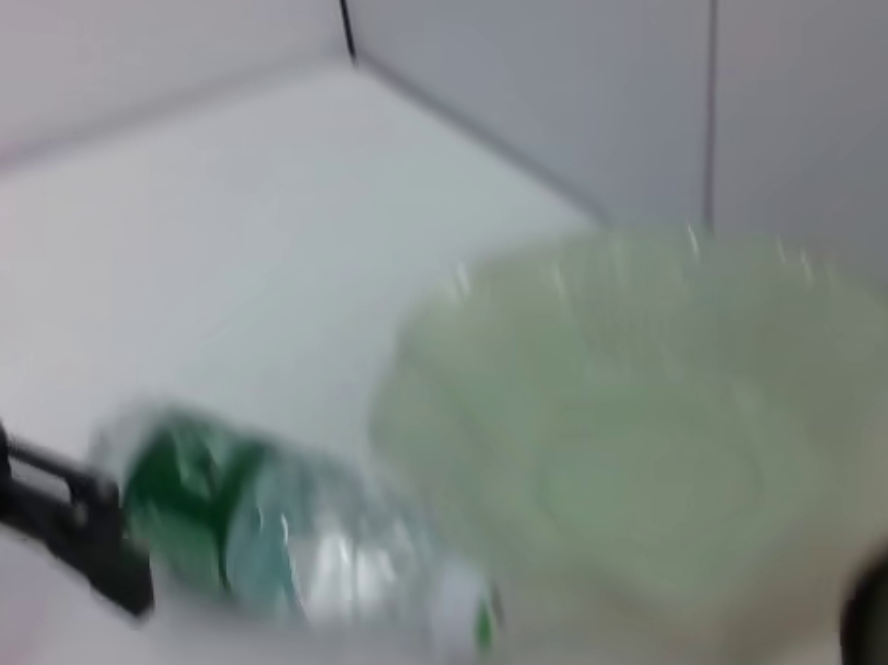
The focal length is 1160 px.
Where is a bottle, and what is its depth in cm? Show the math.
Position in the image: (265, 524)
Endpoints: (268, 616), (325, 459)
Size in the image = √((325 − 268)² + (616 − 459)²) = 167 px
True size ≈ 6.2 cm
Depth = focal length × true size ÷ size in the image = 1160 × 6.2 ÷ 167 = 43.1 cm
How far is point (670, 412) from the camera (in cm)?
50.8
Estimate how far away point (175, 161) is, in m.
0.768
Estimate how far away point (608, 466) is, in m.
0.489
